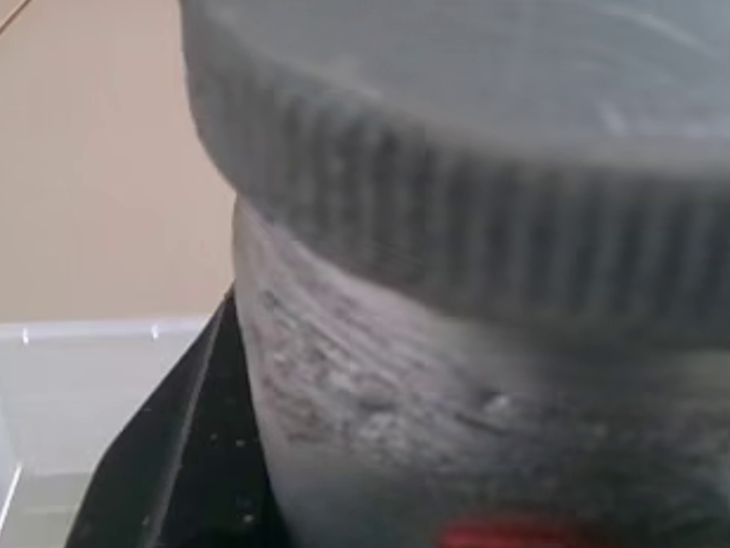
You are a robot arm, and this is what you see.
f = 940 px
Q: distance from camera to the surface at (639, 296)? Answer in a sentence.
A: The camera sees the surface at (639, 296) at a depth of 50 mm.
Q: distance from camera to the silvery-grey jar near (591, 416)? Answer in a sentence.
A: The camera sees the silvery-grey jar near (591, 416) at a depth of 54 mm.
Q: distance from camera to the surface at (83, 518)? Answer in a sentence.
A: The camera sees the surface at (83, 518) at a depth of 65 mm.
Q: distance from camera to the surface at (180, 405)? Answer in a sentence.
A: The camera sees the surface at (180, 405) at a depth of 73 mm.
